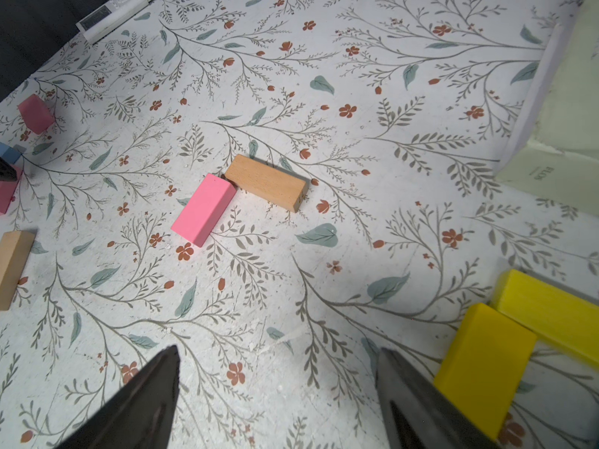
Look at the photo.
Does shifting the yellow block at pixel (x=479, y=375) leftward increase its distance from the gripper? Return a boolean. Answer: False
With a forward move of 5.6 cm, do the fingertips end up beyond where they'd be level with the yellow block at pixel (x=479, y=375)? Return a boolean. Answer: True
